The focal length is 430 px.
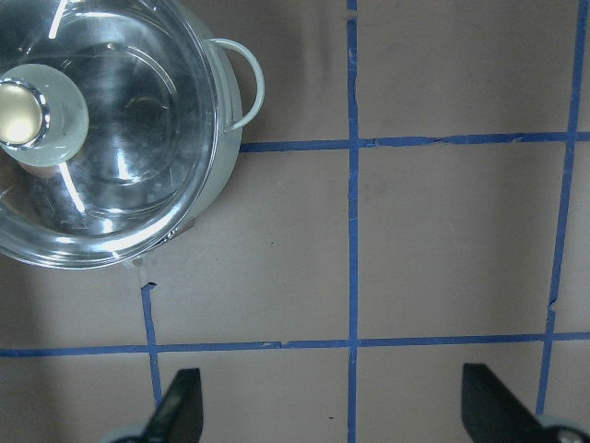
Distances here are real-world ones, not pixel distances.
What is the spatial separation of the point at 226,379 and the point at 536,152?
1.459 feet

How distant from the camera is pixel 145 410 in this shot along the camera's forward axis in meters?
0.542

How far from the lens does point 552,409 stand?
0.536 m

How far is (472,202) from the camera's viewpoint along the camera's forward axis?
0.478 metres

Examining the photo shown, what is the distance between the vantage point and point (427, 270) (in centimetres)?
49.6

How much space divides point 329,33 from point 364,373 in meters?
0.392

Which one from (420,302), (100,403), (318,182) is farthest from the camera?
(100,403)

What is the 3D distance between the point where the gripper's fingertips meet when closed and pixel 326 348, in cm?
37.3

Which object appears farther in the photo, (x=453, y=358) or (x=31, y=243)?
(x=453, y=358)

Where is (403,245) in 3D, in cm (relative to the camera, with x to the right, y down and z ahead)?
(12.1, 2.7, 49.0)

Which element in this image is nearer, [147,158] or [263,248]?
[147,158]

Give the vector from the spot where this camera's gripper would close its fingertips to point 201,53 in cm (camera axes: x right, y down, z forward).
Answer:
(-8.3, -18.4, 16.1)

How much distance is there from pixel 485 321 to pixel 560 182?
17.9 cm

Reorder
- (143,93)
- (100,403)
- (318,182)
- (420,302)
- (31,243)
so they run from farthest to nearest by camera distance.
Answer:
(100,403) > (420,302) > (318,182) > (143,93) > (31,243)

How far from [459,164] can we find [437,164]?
0.079ft

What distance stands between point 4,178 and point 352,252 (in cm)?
35.2

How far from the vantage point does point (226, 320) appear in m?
0.514

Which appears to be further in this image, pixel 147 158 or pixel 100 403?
pixel 100 403

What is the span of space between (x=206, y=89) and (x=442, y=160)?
268 millimetres

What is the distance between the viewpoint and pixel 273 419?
0.543 meters

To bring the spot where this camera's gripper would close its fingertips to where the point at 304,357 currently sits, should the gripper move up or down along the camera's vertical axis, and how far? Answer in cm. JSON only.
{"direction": "down", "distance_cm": 10.8}

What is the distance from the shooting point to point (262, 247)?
492 millimetres

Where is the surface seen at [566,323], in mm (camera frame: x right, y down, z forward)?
(321, 122, 509)

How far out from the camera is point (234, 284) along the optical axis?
19.80 inches

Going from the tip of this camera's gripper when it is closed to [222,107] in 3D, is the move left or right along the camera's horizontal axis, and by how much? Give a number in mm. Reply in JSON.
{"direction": "left", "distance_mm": 70}

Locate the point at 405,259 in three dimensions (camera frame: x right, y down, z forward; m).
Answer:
(0.124, 0.044, 0.494)

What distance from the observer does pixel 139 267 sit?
1.639ft
